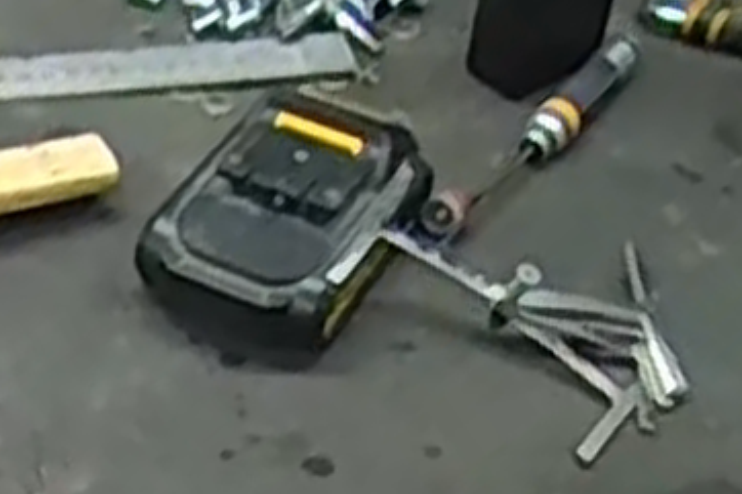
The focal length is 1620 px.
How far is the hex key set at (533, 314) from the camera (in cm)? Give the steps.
Edges: (385, 229), (592, 464)
Actual span: about 11.3 cm
Span in the image = sqrt((592 - 385)^2 + (464 - 229)^2) = 313 px
Distance = focal length * actual span / span in the image = 1620 * 11.3 / 313 = 58.5 cm
